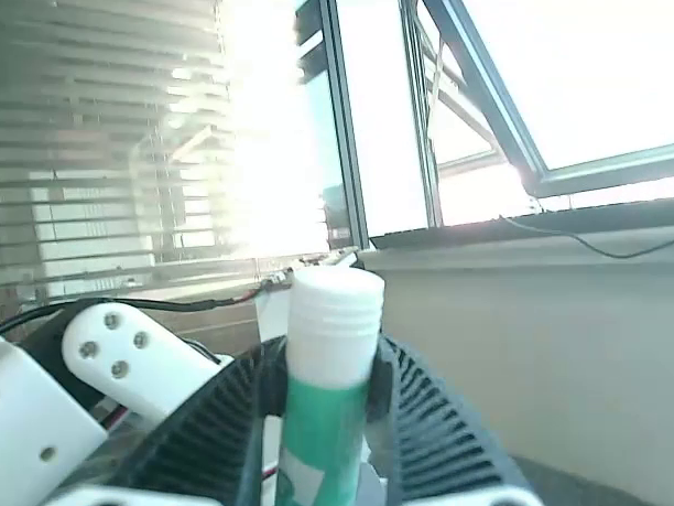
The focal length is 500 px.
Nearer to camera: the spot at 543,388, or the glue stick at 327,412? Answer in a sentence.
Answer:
Between the spot at 543,388 and the glue stick at 327,412, the one closer to the camera is the glue stick at 327,412.
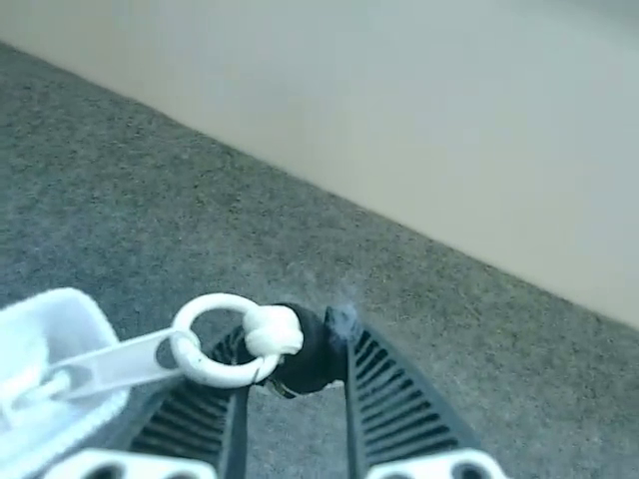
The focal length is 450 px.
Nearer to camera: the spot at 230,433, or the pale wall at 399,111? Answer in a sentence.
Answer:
Between the spot at 230,433 and the pale wall at 399,111, the one closer to the camera is the spot at 230,433.
